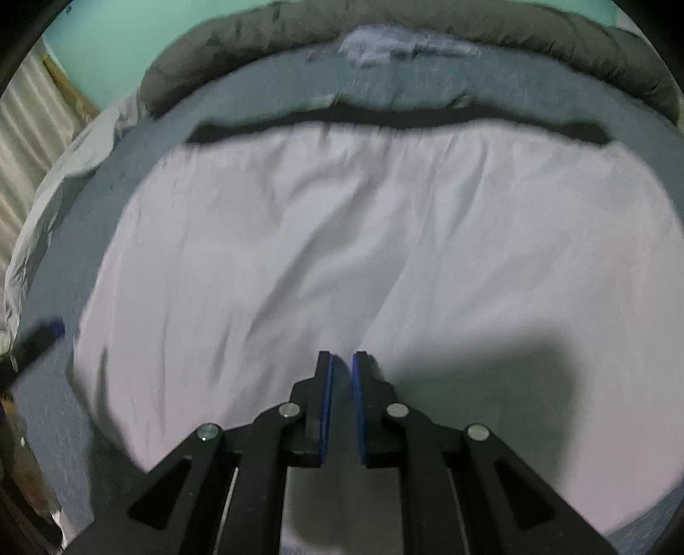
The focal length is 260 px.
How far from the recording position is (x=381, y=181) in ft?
0.497

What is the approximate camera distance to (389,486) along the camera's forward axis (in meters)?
0.090

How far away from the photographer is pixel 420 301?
0.121 m

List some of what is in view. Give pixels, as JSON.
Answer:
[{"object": "shorts", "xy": [299, 238]}]

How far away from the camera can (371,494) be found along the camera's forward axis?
8.9cm

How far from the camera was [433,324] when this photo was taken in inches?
4.58

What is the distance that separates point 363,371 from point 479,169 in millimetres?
143

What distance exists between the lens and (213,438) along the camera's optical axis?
6.4 cm

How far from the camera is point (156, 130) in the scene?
446 mm

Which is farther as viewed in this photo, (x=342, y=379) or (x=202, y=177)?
(x=202, y=177)

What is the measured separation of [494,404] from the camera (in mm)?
97

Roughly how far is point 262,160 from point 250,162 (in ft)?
0.033

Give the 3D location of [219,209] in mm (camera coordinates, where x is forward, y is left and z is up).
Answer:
(166, 86, 62)

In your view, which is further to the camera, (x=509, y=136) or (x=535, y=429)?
(x=509, y=136)

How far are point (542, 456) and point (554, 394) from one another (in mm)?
30

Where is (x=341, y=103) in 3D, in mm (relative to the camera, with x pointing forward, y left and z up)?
(207, 1, 187)

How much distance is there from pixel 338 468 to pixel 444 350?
2.78 inches

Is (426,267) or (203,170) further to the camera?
(203,170)
